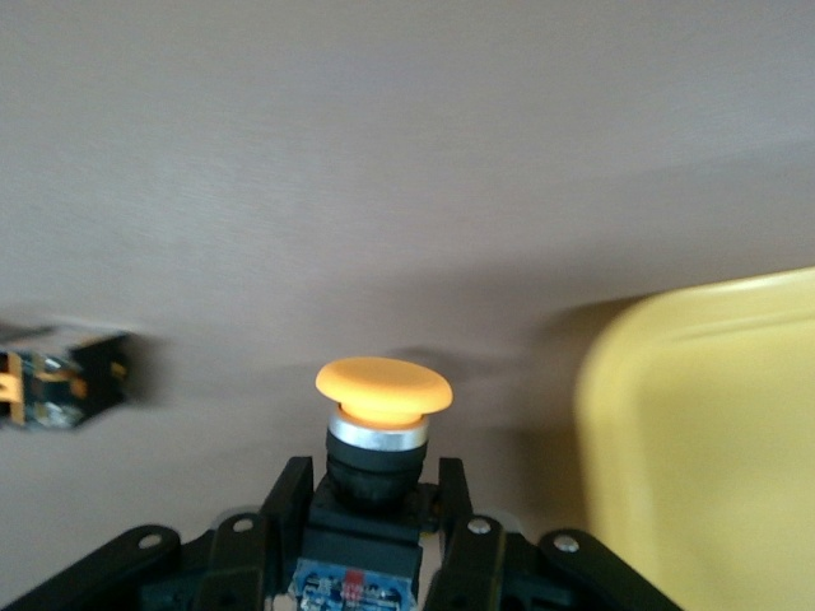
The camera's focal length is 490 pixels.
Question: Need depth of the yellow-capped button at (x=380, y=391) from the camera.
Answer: 12.5 cm from the camera.

